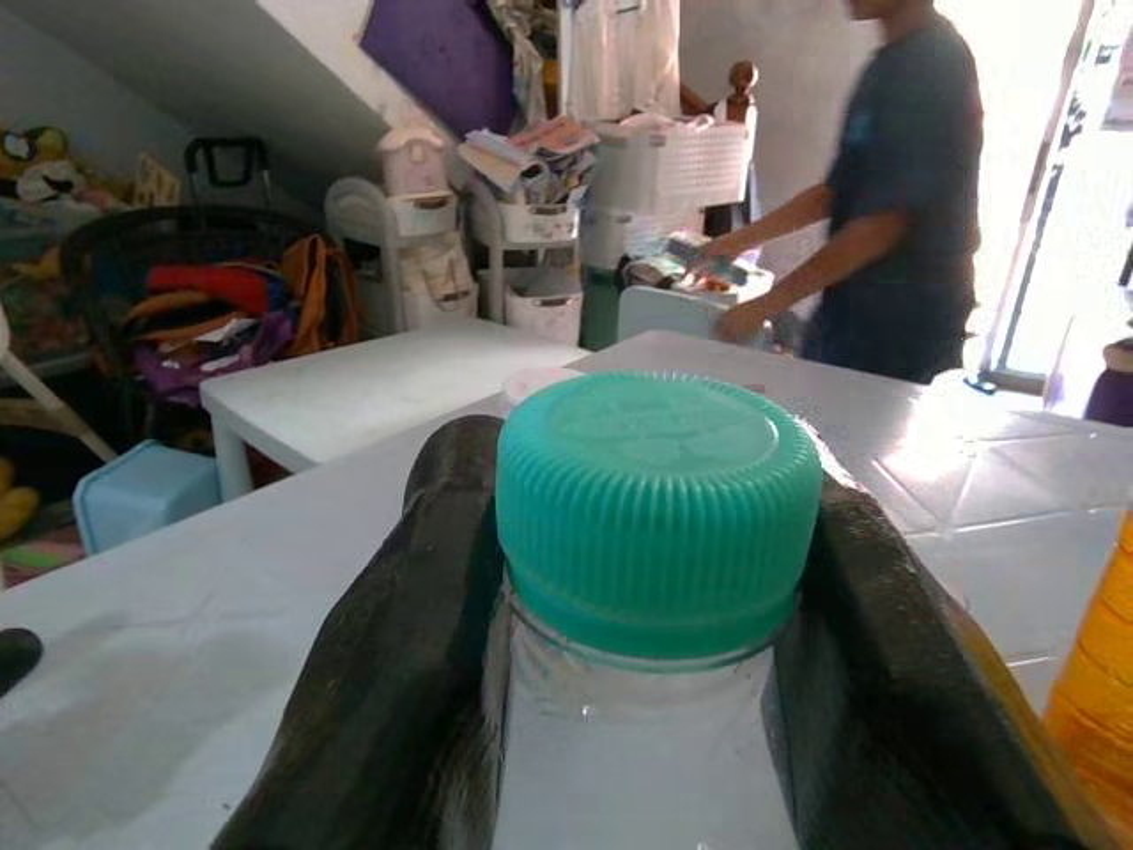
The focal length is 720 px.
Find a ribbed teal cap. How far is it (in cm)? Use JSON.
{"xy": [659, 494], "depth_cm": 5.9}
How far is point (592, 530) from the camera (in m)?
0.06
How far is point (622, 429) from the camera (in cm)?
6.9
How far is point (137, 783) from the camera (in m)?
0.26
